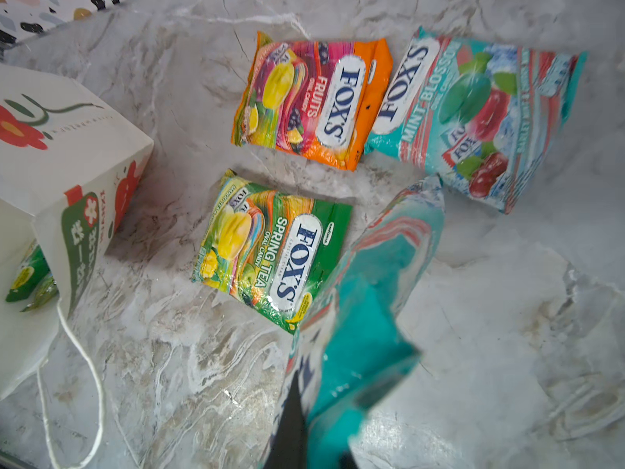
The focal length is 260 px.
Relative to the camera, the point at <581, 334> sits at a depth of 0.21 meters.
Between the point at <593, 412> and the point at <581, 334>, the distance is 0.05 meters.
A string stretched from the point at <382, 143> to the point at <299, 448> would measure 0.24 meters.
The estimated distance from the point at <92, 262> to the point at <515, 371> is 0.39 meters.
The camera sees the point at <545, 225> at a depth of 0.23 meters.
From the lens, the point at <515, 371> is about 0.22 meters away.
The range offset of the point at <92, 262> beyond the point at <299, 448> is 0.18 meters.
